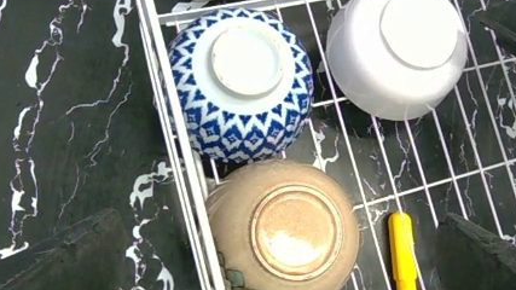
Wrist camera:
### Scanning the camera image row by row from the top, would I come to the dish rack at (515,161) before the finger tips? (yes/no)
Yes

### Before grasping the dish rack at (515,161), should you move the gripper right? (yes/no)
Yes

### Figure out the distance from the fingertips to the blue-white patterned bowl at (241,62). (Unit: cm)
Around 20.6 centimetres

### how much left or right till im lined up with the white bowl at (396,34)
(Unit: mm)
80 millimetres to the right

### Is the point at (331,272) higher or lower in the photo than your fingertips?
Lower

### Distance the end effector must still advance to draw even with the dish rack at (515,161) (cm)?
Around 22.8 centimetres

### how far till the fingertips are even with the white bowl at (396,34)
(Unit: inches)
Around 8.8 inches

